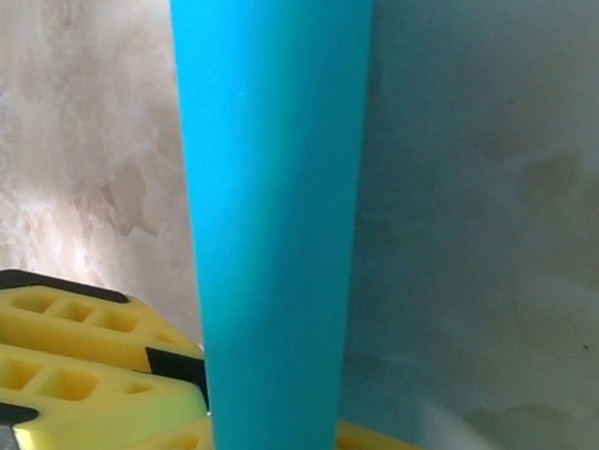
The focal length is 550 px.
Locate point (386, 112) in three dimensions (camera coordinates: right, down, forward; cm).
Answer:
(1.6, -2.1, 10.3)

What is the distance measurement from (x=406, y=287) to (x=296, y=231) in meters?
0.065

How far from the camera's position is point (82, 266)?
250 millimetres

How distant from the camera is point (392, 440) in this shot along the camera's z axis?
0.259 ft

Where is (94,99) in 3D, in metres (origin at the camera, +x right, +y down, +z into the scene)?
(-0.079, -0.048, 0.205)

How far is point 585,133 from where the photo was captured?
0.256 feet

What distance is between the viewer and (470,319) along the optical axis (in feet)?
0.320

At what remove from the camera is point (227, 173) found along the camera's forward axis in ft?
0.154

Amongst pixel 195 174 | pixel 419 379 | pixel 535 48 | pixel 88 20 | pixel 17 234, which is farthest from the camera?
pixel 17 234

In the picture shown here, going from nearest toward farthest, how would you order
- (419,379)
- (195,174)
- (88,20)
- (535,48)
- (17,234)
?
(195,174)
(535,48)
(419,379)
(88,20)
(17,234)

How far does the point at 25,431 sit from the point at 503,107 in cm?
9.8

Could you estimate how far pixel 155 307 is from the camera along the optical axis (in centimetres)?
19.7

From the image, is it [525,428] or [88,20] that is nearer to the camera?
[525,428]

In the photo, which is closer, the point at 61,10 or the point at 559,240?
the point at 559,240

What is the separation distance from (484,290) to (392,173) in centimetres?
2.7

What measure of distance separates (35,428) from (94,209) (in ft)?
0.468

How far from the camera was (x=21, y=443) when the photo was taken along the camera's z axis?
0.095m

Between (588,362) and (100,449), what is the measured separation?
8.7 cm

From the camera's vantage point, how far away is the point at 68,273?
26.9 cm

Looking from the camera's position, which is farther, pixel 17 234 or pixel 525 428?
pixel 17 234

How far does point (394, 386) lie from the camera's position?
11.4 centimetres

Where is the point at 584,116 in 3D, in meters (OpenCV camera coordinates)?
(0.039, -0.015, 0.078)
